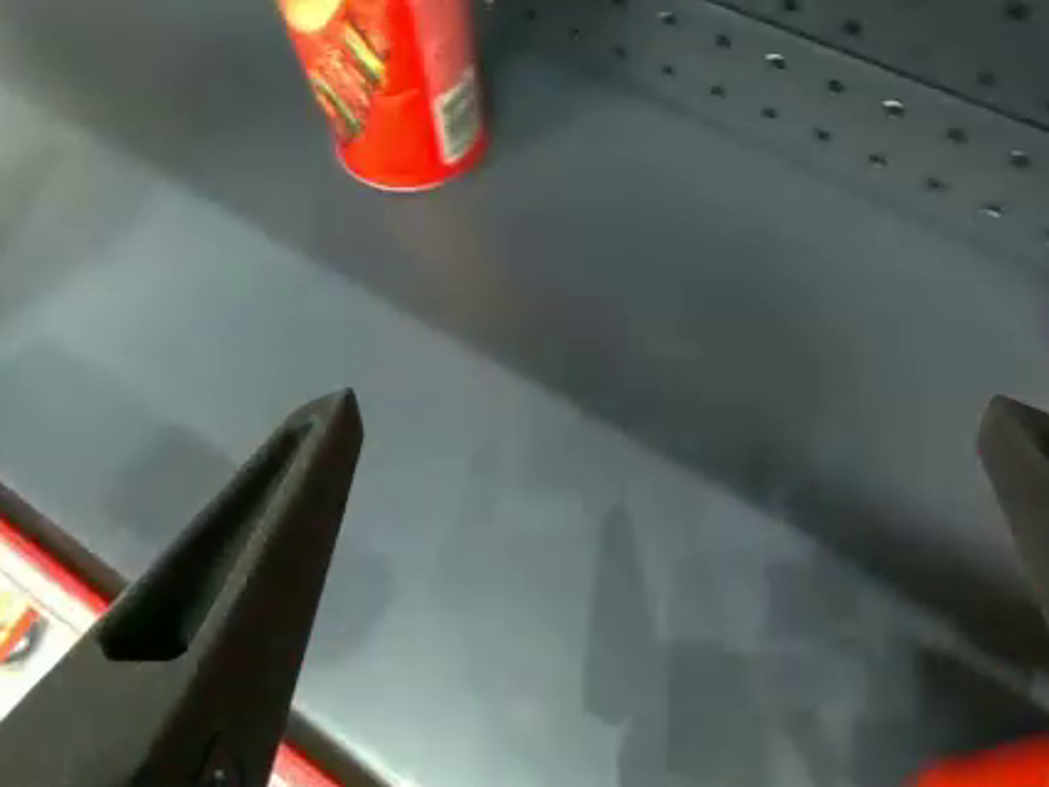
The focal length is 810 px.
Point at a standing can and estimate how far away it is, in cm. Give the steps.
Position in the image: (388, 90)
Opposite edges: (314, 96), (485, 96)
Apparent size = 485 - 314 = 171 px
Physical size: about 6.7 cm
Depth = focal length * physical size / apparent size = 810 * 6.7 / 171 = 31.7 cm
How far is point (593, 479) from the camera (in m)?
0.300
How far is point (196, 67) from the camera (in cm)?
39.1
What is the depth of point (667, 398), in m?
0.314
